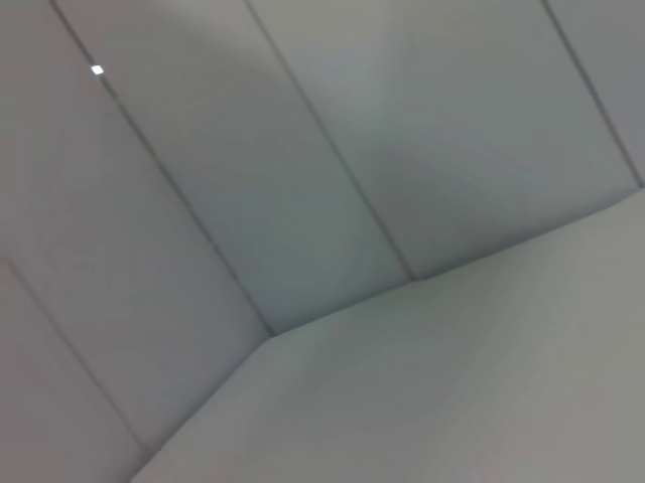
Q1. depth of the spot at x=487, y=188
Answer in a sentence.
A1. In camera coordinates, the spot at x=487, y=188 has a depth of 940 mm.

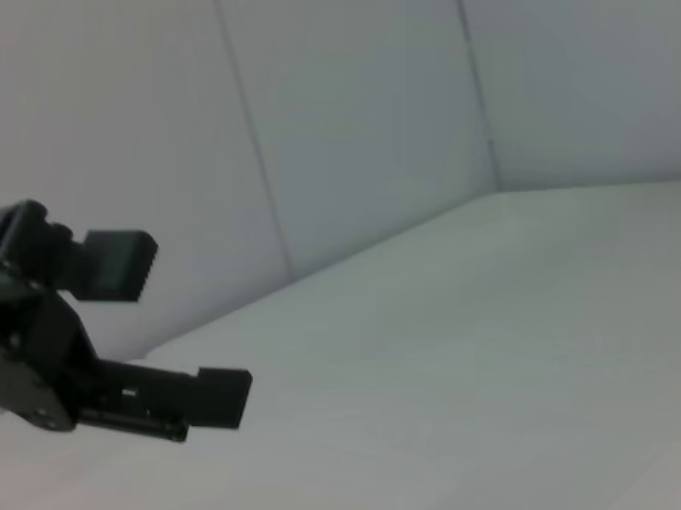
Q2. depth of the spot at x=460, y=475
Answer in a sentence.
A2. In camera coordinates, the spot at x=460, y=475 has a depth of 522 mm.

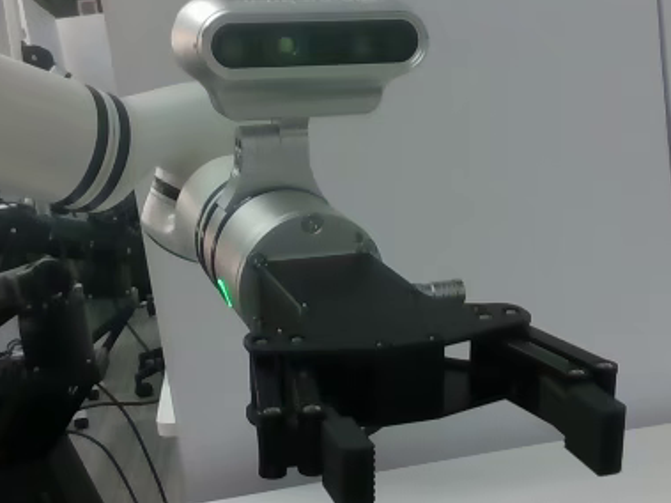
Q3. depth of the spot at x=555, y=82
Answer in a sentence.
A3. In camera coordinates, the spot at x=555, y=82 has a depth of 787 mm.

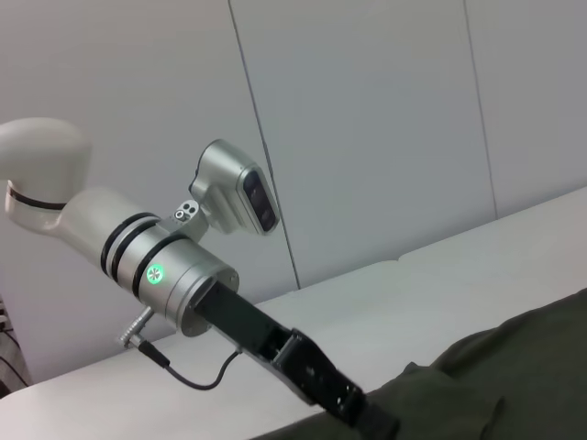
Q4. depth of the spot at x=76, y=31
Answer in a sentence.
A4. In camera coordinates, the spot at x=76, y=31 has a depth of 715 mm.

